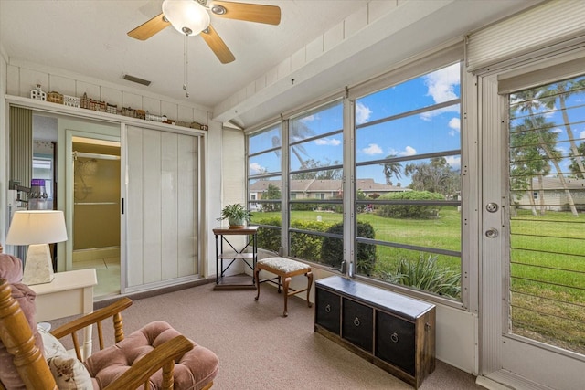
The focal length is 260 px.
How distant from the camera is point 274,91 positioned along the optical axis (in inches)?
116

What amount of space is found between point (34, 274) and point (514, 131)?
349cm

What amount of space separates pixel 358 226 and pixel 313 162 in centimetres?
104

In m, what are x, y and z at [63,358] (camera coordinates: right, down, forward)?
(-0.81, 0.58, 0.92)

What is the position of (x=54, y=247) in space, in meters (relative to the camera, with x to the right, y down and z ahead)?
(-3.22, 0.72, 3.55)

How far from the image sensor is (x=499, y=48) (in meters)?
1.77

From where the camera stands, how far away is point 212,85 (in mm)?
3209

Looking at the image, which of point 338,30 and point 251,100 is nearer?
point 338,30

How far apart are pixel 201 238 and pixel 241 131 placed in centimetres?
186

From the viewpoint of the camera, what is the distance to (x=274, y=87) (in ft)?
9.29

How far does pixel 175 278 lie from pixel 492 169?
12.6 feet

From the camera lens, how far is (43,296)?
174cm

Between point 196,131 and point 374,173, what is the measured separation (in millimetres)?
2626

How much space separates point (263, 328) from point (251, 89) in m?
2.61

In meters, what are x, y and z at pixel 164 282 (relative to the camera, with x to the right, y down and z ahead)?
(-1.76, 1.20, 3.60)

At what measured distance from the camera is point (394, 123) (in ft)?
8.10

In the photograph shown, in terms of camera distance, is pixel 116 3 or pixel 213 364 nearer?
pixel 213 364

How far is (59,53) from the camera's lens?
251 cm

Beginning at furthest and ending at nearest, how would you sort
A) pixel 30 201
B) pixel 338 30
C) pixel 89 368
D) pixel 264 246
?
pixel 264 246, pixel 30 201, pixel 338 30, pixel 89 368

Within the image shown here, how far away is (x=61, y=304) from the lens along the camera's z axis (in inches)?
71.4

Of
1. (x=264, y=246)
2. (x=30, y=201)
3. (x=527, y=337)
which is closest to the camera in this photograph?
(x=527, y=337)

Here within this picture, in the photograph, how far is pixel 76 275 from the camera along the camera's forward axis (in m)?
2.05
